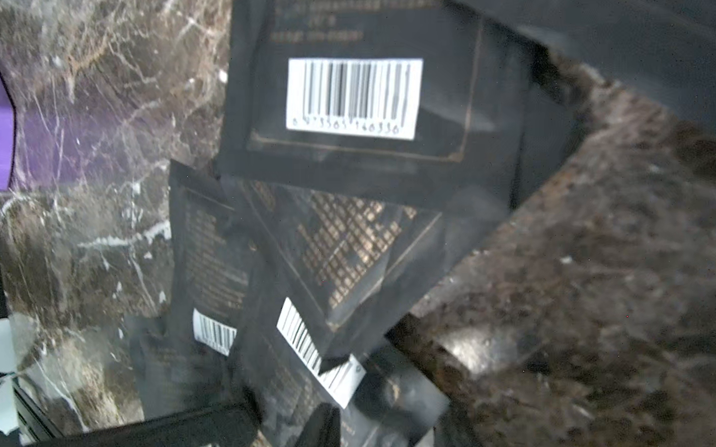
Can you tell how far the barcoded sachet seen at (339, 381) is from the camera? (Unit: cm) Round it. 11 centimeters.
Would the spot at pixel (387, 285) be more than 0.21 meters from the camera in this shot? No.
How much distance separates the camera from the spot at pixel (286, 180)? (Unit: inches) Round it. 3 inches.
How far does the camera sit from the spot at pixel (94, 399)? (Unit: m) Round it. 0.28 meters.
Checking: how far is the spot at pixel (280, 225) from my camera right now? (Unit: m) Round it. 0.10 meters.
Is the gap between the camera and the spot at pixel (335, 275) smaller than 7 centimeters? No.
